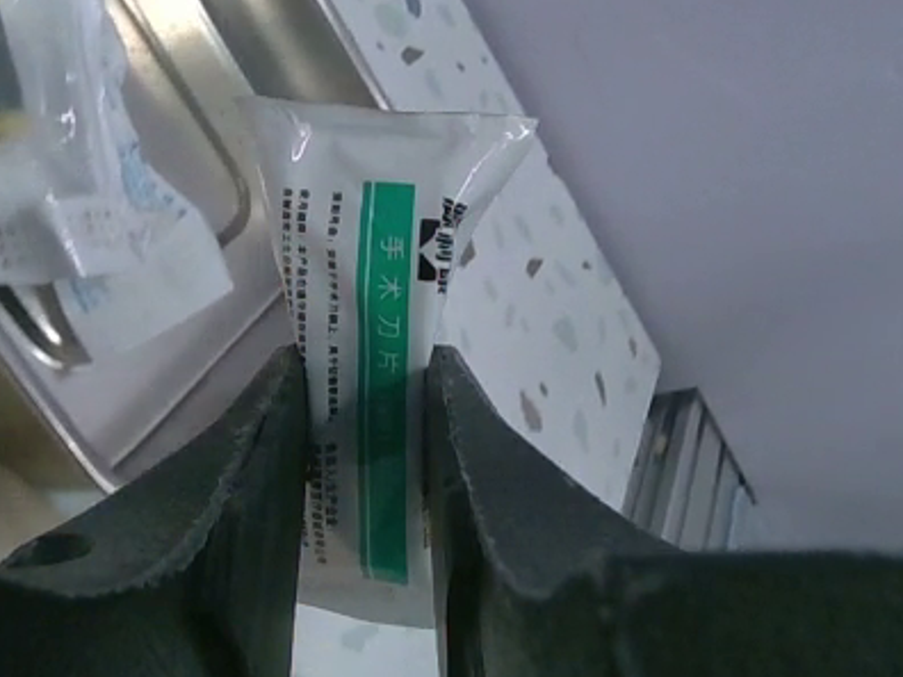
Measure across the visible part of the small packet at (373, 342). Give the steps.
Real span ≈ 7.8 cm
Edge pixels: (354, 616), (390, 111)
Span in pixels = √((390 - 354)² + (616 - 111)²) = 506 px
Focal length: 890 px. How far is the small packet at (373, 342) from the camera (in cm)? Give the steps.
Depth = focal length × real span / span in pixels = 890 × 7.8 / 506 = 13.7 cm
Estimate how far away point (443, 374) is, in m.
0.126
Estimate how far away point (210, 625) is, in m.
0.073
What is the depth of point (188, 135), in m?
0.282
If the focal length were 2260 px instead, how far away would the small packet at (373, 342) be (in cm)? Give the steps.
Depth = focal length × real span / span in pixels = 2260 × 7.8 / 506 = 34.8 cm
